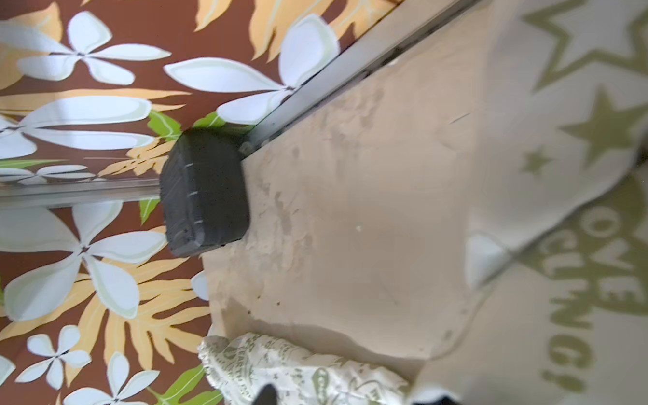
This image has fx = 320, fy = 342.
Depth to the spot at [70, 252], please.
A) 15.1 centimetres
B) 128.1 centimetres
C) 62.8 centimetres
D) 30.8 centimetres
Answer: C
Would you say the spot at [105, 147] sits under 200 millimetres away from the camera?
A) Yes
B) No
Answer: B
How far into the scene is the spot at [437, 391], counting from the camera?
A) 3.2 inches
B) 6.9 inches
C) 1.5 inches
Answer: A
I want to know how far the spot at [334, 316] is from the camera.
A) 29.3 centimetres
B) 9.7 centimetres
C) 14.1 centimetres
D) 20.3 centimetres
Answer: A
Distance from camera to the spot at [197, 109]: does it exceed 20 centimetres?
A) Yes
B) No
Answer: A
